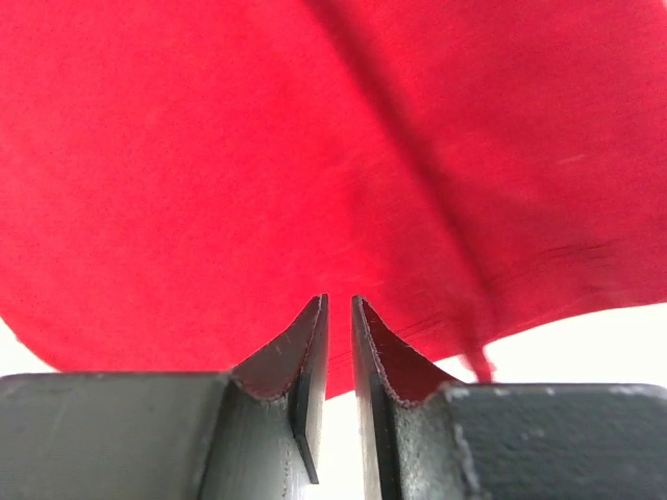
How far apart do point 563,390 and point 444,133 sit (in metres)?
0.114

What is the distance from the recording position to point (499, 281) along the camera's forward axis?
15.6cm

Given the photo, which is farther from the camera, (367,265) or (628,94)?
(367,265)

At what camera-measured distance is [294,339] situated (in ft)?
0.333

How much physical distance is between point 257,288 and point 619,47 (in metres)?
0.163

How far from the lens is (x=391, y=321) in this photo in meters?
0.185

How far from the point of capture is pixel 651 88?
10.8 cm

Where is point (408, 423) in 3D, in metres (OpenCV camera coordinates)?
(0.008, 0.019, 0.047)

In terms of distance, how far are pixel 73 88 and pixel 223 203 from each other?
0.257ft

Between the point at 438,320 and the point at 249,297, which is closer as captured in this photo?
the point at 438,320

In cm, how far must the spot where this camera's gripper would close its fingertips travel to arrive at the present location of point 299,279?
4.4

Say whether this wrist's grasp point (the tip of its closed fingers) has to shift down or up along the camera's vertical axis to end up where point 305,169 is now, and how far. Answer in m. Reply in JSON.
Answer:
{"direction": "up", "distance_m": 0.052}

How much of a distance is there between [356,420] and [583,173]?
6.83 inches

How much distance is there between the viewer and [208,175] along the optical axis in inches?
6.83

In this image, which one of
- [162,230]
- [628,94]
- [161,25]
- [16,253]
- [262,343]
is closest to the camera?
[628,94]

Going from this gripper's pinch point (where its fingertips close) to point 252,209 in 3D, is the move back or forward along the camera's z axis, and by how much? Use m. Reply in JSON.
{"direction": "forward", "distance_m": 0.027}

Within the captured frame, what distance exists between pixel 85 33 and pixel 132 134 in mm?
39

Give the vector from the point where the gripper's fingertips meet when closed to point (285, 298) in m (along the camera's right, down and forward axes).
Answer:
(-0.026, 0.002, 0.048)

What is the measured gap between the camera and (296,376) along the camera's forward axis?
78mm

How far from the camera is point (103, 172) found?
0.191 m

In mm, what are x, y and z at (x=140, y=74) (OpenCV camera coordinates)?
(-79, -71, 158)

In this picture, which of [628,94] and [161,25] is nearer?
[628,94]

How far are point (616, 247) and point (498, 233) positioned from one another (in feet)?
0.118

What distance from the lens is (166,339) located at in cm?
24.6

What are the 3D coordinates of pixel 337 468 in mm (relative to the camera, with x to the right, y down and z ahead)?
(-3, 138, 266)

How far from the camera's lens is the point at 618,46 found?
10.7 cm

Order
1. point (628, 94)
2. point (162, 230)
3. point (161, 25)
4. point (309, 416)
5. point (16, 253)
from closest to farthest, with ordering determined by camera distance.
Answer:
point (309, 416), point (628, 94), point (161, 25), point (162, 230), point (16, 253)
